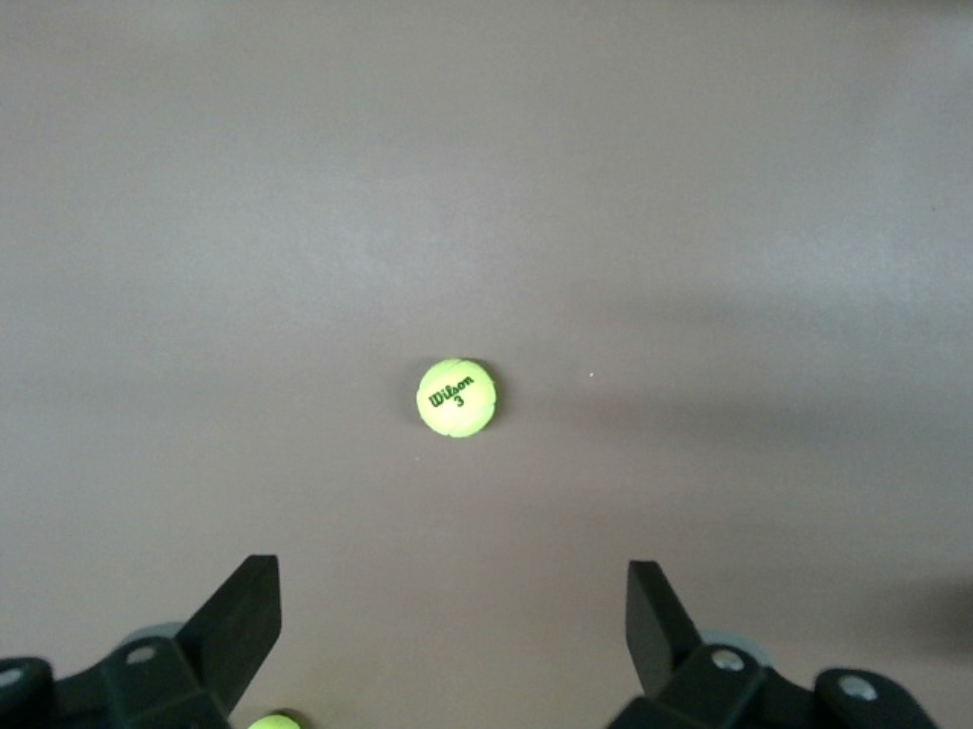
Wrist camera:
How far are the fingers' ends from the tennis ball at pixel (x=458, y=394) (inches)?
13.1

